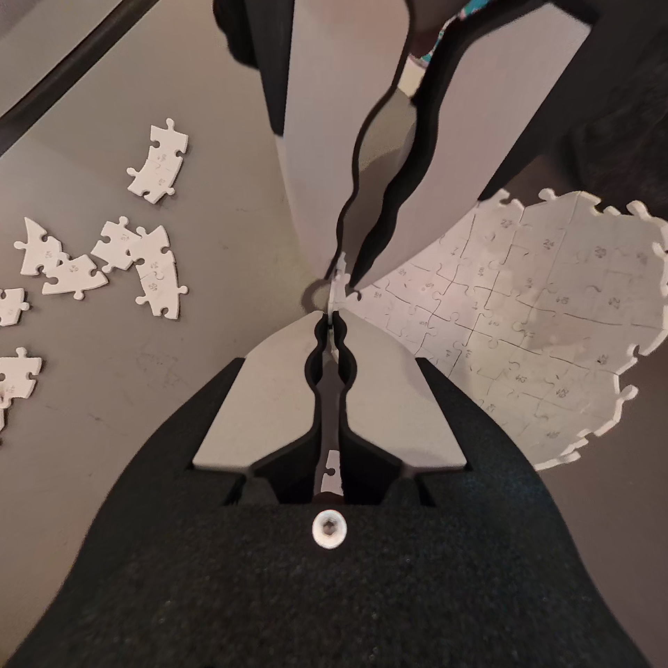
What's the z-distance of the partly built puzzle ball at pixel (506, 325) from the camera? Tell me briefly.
16.7 centimetres from the camera.
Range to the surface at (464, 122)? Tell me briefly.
It's 7.4 centimetres away.
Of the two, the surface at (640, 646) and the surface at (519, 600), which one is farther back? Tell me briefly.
The surface at (640, 646) is farther.
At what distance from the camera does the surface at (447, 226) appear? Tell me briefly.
Depth: 9.5 centimetres.
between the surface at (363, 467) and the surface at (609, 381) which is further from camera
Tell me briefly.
The surface at (609, 381) lies farther out.
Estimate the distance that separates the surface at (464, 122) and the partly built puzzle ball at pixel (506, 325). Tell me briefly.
About 12.5 centimetres apart.
